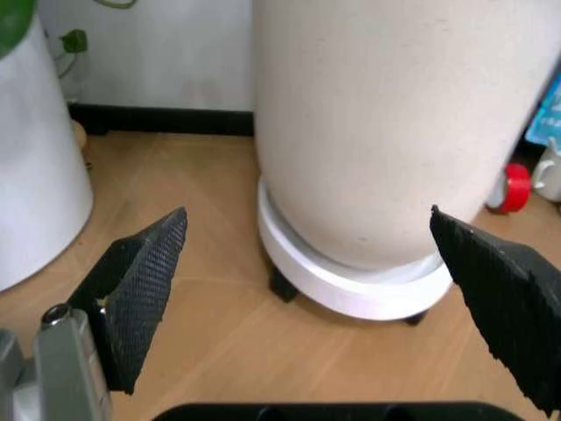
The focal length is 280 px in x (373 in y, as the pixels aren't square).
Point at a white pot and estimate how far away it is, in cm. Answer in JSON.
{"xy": [396, 104], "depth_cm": 28.1}
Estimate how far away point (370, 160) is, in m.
0.316
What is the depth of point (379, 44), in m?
0.263
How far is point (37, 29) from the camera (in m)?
0.480
